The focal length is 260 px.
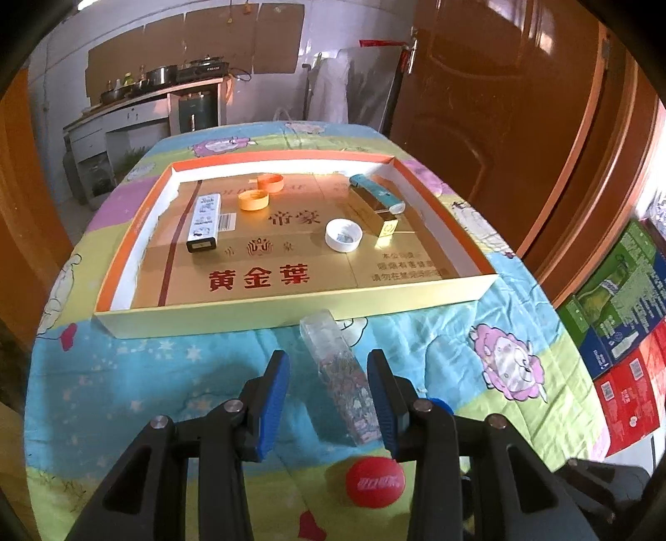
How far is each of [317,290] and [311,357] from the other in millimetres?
52

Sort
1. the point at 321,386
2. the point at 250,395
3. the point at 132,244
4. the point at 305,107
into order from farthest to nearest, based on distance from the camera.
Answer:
1. the point at 305,107
2. the point at 132,244
3. the point at 321,386
4. the point at 250,395

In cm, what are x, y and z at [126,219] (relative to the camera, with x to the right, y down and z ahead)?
(-23.4, -8.1, 21.5)

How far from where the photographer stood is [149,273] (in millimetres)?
171

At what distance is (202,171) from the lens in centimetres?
26.5

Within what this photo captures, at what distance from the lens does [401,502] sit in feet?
0.322

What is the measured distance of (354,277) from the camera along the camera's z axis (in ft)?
0.643

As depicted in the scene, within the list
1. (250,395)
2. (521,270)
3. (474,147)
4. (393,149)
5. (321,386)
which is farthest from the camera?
(474,147)

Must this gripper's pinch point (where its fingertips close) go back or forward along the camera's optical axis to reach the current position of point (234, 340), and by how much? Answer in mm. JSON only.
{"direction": "forward", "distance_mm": 21}

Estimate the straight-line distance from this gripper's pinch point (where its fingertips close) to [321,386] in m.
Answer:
0.023

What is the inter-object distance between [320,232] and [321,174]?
132 mm

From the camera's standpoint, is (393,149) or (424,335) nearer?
(424,335)

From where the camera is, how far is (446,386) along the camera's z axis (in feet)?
0.478

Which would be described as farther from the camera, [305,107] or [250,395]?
[305,107]

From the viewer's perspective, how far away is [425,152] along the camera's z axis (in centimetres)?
78.6

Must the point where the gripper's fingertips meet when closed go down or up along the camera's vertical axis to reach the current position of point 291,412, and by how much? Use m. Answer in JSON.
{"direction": "down", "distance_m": 0.033}

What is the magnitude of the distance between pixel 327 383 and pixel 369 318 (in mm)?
60

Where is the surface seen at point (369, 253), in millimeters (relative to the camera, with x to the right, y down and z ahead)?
(33, -32, 216)

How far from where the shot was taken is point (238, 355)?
146 millimetres

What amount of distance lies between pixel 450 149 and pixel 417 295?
73.9cm

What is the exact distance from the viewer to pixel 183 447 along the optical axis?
0.061 metres

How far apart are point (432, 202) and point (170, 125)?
1686 millimetres

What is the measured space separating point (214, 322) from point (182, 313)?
21 mm

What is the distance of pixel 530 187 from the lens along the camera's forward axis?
1.347 ft

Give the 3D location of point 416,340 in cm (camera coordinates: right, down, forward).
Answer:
(5.9, 3.4, 16.7)

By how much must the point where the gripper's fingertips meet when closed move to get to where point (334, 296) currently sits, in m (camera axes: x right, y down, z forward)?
(0.002, -0.032, 0.016)

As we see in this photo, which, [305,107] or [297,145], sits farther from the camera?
[305,107]
